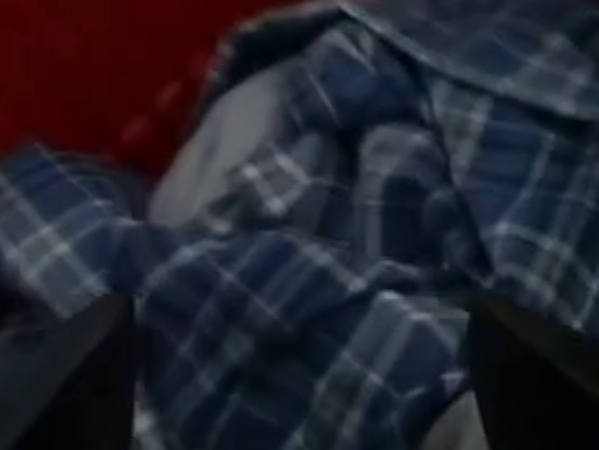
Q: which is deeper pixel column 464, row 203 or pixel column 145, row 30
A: Pixel column 145, row 30.
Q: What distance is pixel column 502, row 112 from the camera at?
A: 29.7 cm.
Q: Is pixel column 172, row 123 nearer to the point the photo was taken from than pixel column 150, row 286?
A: Nope.
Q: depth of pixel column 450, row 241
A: 26.8 cm.
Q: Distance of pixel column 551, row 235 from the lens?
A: 24.8 cm.
